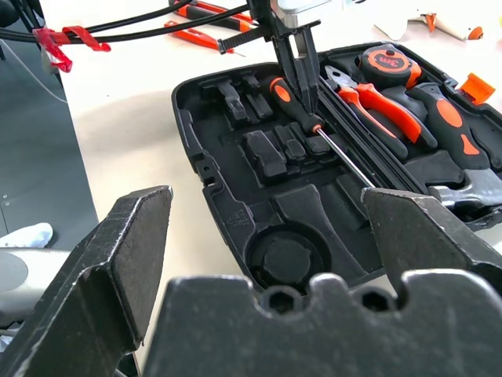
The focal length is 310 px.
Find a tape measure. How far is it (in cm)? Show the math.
Position in the image: (386, 67)
Opposite edges: (365, 51), (412, 86)
Apparent span = sqrt((412 - 365)^2 + (86 - 51)^2) = 59 px
Real span: about 6.3 cm
Depth = focal length * real span / apparent span = 310 * 6.3 / 59 = 33.1 cm
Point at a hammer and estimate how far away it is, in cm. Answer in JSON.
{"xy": [481, 192], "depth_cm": 24.3}
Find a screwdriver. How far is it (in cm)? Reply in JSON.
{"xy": [311, 123], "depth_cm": 28.0}
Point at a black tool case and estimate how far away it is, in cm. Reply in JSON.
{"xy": [281, 194], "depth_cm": 23.5}
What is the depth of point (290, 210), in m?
0.226
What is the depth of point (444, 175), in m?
0.252
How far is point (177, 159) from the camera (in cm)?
27.4
